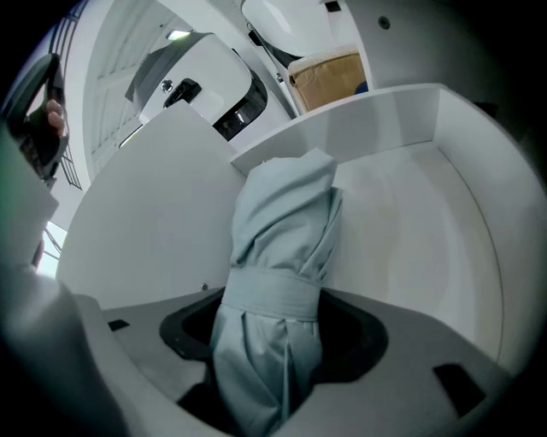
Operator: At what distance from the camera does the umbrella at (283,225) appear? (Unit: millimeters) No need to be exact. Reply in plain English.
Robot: From the lens, the umbrella at (283,225) is about 70 millimetres away.
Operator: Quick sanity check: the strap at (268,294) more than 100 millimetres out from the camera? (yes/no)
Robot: No.
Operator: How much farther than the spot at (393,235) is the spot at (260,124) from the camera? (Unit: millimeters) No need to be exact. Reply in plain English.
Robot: Compared with the spot at (393,235), the spot at (260,124) is farther from the lens by 358 millimetres.
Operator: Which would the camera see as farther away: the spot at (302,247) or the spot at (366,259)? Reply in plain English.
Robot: Checking the spot at (302,247) against the spot at (366,259), the farther from the camera turns out to be the spot at (366,259).
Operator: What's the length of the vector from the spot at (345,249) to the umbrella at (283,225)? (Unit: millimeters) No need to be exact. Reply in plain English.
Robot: The Euclidean distance from the spot at (345,249) to the umbrella at (283,225) measures 93 millimetres.
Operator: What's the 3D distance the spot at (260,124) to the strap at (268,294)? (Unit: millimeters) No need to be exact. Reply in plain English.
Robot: The actual distance between the spot at (260,124) and the strap at (268,294) is close to 598 millimetres.
